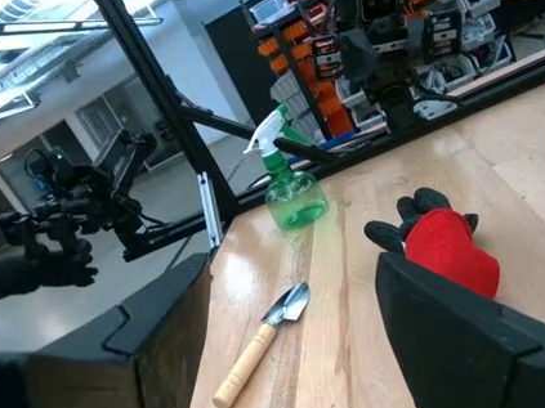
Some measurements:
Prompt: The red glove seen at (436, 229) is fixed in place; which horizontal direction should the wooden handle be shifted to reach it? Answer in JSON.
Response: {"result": "right"}

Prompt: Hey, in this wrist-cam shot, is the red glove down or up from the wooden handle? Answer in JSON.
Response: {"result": "up"}

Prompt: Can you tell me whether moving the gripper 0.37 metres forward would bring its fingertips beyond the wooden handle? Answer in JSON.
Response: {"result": true}

